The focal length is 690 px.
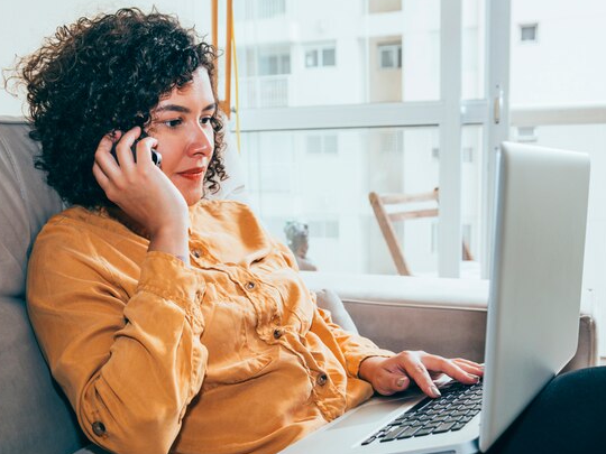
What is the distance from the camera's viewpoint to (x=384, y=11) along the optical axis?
270cm

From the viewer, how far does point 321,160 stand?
288cm

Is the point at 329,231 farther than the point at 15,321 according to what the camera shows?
Yes

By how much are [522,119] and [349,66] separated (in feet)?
2.36

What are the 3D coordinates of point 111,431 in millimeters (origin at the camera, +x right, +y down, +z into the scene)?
(-246, 263, 889)

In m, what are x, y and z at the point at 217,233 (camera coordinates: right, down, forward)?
(-0.16, 0.01, 1.30)

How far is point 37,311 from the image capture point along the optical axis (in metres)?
0.98

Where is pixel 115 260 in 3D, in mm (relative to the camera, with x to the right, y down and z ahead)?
(-287, 51, 1056)

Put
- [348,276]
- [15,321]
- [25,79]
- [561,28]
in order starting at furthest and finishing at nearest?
[561,28]
[348,276]
[25,79]
[15,321]

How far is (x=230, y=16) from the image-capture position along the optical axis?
270cm

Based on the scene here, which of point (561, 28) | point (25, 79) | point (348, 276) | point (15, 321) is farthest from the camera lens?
point (561, 28)

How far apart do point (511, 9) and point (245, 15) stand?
1.08 metres

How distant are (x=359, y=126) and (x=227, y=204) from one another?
1.43 meters

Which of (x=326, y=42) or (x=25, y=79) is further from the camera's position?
(x=326, y=42)

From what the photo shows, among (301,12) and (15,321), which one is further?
(301,12)

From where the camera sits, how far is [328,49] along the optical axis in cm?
280

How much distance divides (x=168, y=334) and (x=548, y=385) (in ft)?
1.61

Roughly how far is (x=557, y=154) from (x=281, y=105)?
2.19 metres

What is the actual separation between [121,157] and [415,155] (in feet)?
6.07

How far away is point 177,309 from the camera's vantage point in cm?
94

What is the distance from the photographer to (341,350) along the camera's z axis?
1284 mm

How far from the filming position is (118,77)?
114 centimetres

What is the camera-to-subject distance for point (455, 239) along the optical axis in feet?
8.70
